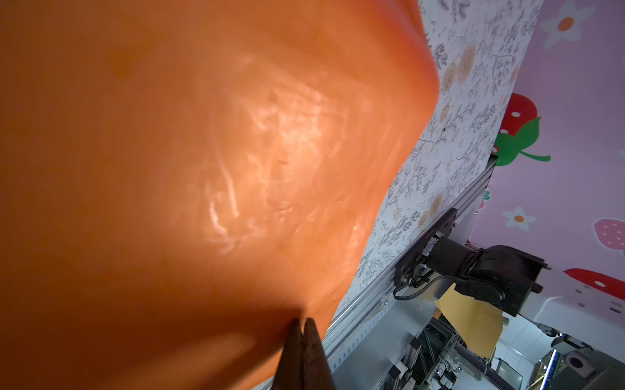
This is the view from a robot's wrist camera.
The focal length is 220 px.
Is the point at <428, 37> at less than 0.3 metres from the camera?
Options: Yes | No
Yes
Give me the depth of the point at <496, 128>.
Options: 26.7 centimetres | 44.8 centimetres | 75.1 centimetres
44.8 centimetres
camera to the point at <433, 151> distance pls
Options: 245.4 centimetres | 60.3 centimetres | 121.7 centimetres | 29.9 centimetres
29.9 centimetres
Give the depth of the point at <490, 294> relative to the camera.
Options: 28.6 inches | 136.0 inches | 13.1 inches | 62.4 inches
13.1 inches
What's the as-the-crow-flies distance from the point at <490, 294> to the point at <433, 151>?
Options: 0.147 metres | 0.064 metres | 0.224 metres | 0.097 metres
0.224 metres
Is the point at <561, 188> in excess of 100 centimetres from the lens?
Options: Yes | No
No
